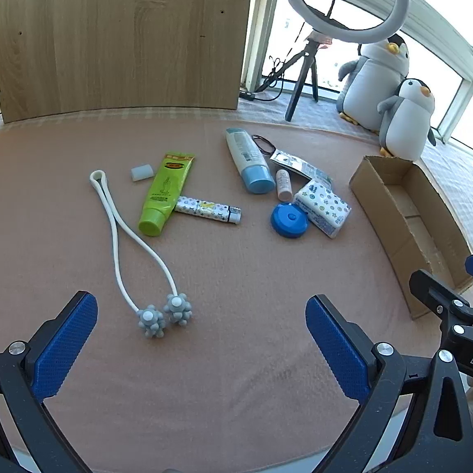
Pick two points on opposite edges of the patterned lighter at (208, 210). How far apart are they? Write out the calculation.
Real size ≈ 8.1 cm
Endpoints: (177, 203), (240, 217)
Size in the image = √((240 − 177)² + (217 − 203)²) = 65 px
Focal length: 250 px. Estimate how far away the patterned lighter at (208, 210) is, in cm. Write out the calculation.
Distance = focal length × real size ÷ size in the image = 250 × 8.1 ÷ 65 = 31.2 cm
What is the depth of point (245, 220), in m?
0.318
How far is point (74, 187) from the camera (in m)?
0.330
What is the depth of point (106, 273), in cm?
25.9
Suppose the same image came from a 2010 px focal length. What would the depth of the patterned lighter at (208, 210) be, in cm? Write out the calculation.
Distance = focal length × real size ÷ size in the image = 2010 × 8.1 ÷ 65 = 250.5 cm
